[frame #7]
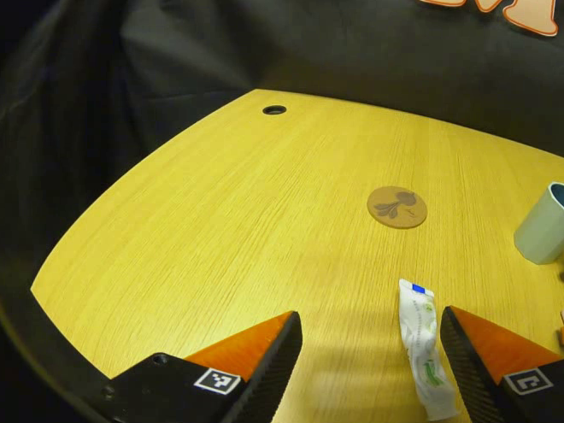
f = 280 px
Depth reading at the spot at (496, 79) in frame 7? Close to 41.1 cm.
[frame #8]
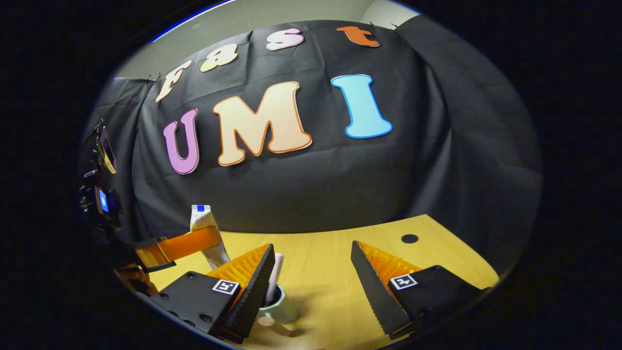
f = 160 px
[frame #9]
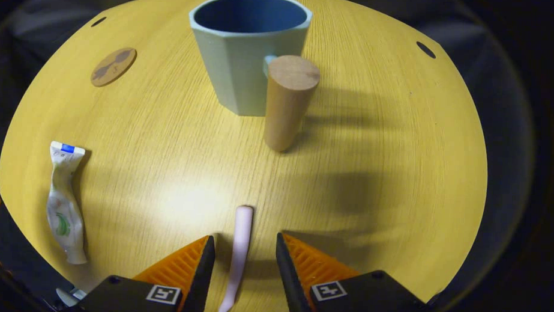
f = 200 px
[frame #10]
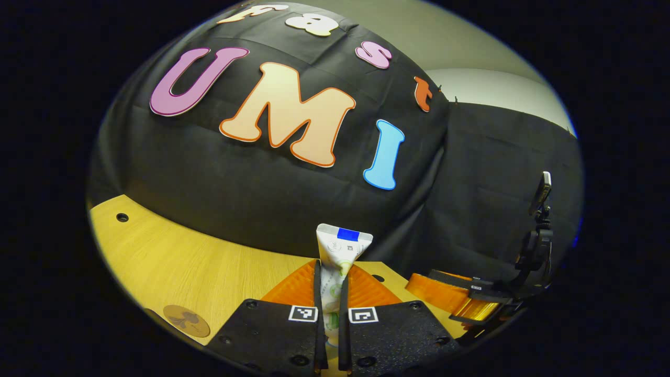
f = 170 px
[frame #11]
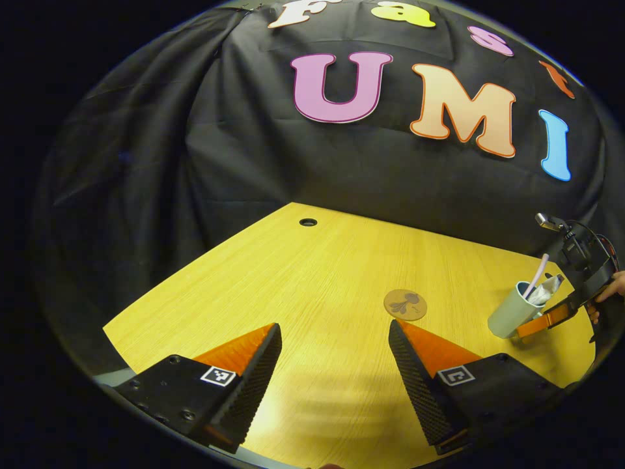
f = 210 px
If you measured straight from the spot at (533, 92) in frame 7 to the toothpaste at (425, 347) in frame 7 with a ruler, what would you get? It comes to 68.4 cm.
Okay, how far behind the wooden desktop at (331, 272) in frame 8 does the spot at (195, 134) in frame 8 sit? by 20.2 cm
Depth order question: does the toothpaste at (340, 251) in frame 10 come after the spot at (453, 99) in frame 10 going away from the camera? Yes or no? No.
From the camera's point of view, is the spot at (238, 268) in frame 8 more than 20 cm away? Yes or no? No.
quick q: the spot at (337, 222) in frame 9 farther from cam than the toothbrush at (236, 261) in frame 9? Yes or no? Yes.
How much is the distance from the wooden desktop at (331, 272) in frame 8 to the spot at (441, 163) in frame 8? Somewhere around 59.1 cm.
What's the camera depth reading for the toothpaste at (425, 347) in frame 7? Roughly 17.7 cm.
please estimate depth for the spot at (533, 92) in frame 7 38.1 cm or so.
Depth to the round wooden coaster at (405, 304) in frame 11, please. I'd estimate 32.6 cm.
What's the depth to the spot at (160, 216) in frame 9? About 13.5 cm from the camera.
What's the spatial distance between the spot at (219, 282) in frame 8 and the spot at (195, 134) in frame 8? Straight line: 68.8 cm.
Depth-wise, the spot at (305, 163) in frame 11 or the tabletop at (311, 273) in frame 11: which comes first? That's the tabletop at (311, 273) in frame 11.
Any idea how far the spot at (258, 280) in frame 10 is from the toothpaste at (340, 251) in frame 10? I get 31.5 cm.
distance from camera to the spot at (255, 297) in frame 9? Estimated at 12.5 cm.
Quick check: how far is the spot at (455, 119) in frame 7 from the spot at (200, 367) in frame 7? Roughly 71.7 cm in a straight line.
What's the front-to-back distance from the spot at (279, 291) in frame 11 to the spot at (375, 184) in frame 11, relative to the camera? Around 23.8 cm, I think.
